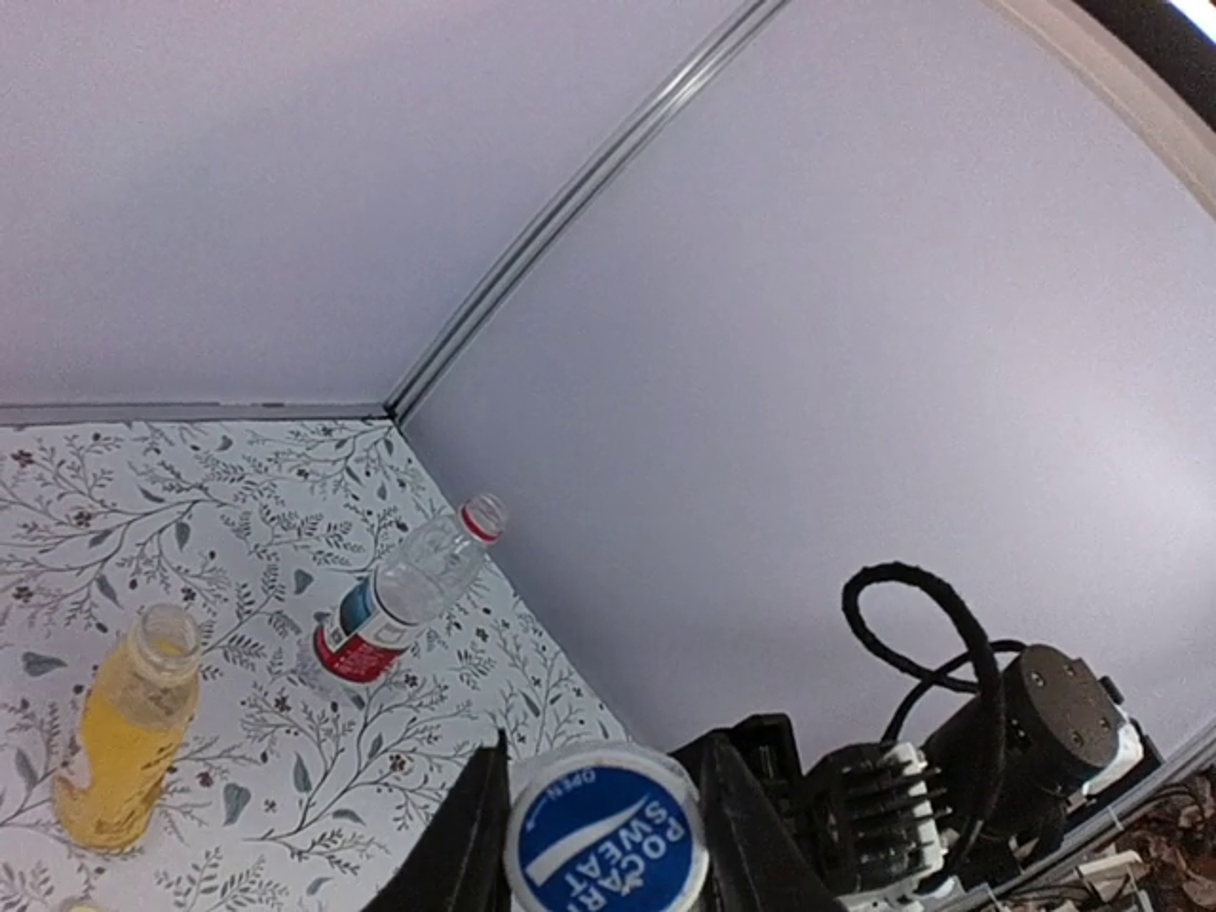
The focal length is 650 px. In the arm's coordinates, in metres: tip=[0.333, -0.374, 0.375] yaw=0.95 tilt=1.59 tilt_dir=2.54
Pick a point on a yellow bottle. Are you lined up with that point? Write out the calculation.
Yellow bottle: pixel (141, 702)
Spot straight below the gripper: (604, 775)
Gap right in the image ≈ -0.074 m
Gap up in the image ≈ 0.075 m
Image right, in the arm's axes = (cos(yaw), sin(yaw)) = (cos(0.95), sin(0.95)) = (0.582, 0.813)
Image up, in the arm's axes = (-sin(yaw), cos(yaw)) = (-0.813, 0.582)
Move = gap right × image right + gap up × image up = -0.074 × (0.582, 0.813) + 0.075 × (-0.813, 0.582) = (-0.104, -0.017) m
Goal = tip + move = (0.333, -0.374) + (-0.104, -0.017) = (0.229, -0.391) m
Length of the move = √((-0.104)² + (-0.017)²) = 0.105 m
Lined up (within 0.02 m)? 0.105 ≥ 0.02, so no
